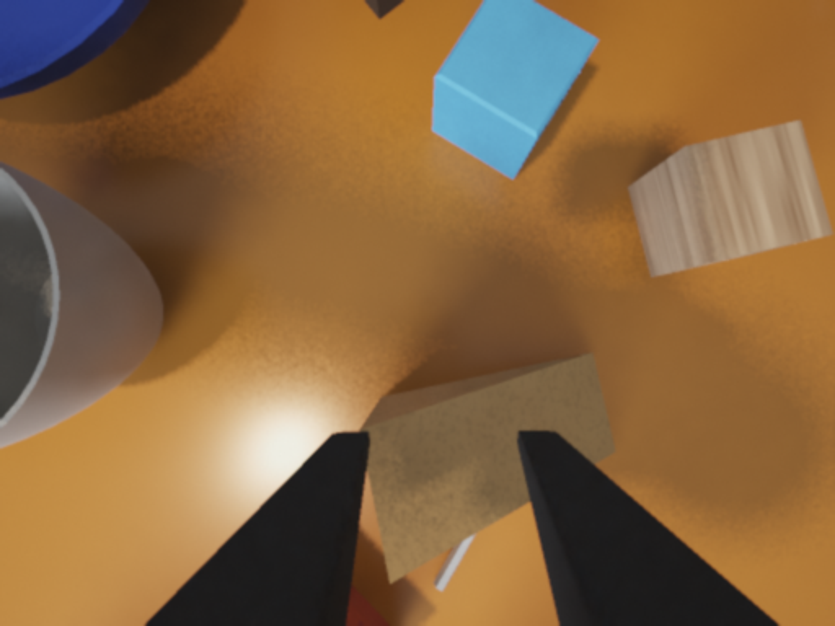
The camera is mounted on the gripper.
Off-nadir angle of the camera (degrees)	3
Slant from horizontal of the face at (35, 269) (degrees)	65
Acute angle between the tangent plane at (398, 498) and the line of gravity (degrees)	56
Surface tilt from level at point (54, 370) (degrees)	89
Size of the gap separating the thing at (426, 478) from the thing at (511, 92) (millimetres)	75
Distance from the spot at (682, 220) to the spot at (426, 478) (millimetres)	120
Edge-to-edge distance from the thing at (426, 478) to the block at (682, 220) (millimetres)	39
